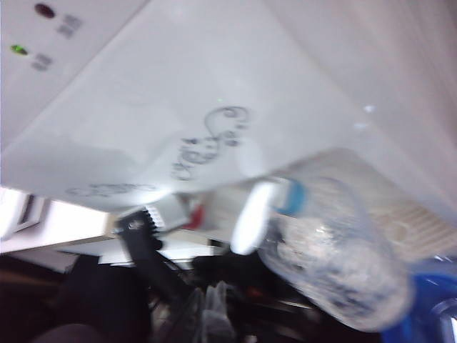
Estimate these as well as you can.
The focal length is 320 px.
lateral gap from the jaws to the vertical switch located at x=252, y=216: right by 1.9 centimeters
approach-axis distance from the jaw tips to the vertical switch located at x=252, y=216: 9.4 centimeters
